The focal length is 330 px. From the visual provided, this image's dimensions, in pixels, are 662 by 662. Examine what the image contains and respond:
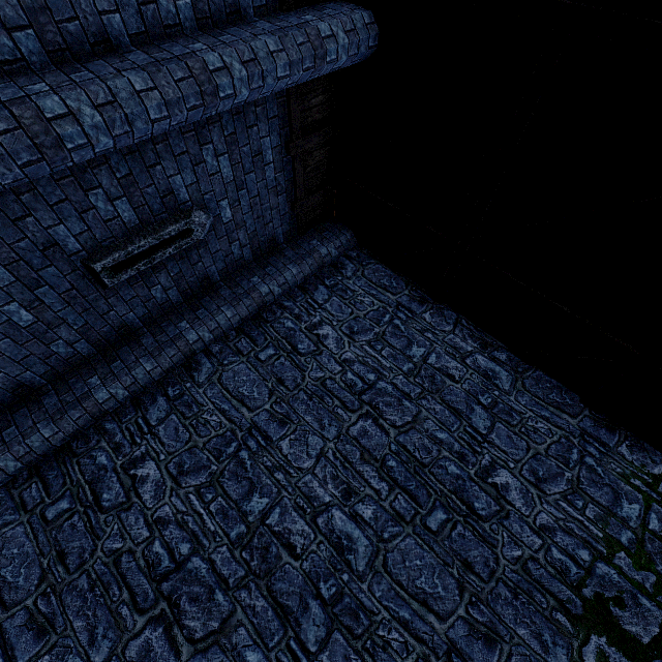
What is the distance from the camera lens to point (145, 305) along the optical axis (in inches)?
209

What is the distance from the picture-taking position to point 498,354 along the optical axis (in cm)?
578

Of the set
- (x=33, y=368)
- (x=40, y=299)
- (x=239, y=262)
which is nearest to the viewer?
(x=40, y=299)

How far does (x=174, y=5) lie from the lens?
3.34 metres

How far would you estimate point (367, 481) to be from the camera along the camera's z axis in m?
4.60

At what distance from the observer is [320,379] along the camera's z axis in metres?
5.45

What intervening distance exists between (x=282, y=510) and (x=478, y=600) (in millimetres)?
2551

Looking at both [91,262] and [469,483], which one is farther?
[469,483]

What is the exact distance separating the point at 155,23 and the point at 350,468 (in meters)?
5.59

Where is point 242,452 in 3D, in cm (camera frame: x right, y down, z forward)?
(-128, 176, 478)

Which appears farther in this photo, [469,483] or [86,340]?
[86,340]

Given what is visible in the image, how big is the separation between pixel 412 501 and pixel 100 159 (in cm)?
564

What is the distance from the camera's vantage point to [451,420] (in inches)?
201

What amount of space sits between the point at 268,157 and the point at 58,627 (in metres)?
6.57

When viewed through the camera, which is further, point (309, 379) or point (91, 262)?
point (309, 379)

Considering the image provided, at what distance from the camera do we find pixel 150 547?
4125 mm

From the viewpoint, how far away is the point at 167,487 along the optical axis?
4.50m

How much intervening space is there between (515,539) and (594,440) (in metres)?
2.03

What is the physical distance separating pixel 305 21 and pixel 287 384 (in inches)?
187

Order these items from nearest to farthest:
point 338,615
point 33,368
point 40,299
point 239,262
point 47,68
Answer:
point 47,68
point 338,615
point 40,299
point 33,368
point 239,262

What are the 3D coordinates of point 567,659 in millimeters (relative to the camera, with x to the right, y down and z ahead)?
(2595, 3606, 3635)

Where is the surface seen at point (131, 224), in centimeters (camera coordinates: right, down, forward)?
(-263, -140, 438)

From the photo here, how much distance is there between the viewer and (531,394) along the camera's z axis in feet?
17.6
